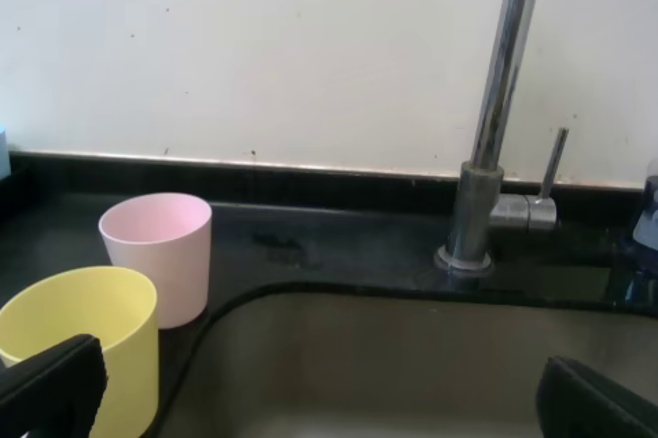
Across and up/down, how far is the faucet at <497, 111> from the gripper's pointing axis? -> It's 14.0 centimeters to the right and 2.6 centimeters down.
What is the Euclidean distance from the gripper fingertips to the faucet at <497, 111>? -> Close to 32.9 centimeters.
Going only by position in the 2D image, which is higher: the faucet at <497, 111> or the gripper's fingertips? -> The faucet at <497, 111> is higher in the 2D image.
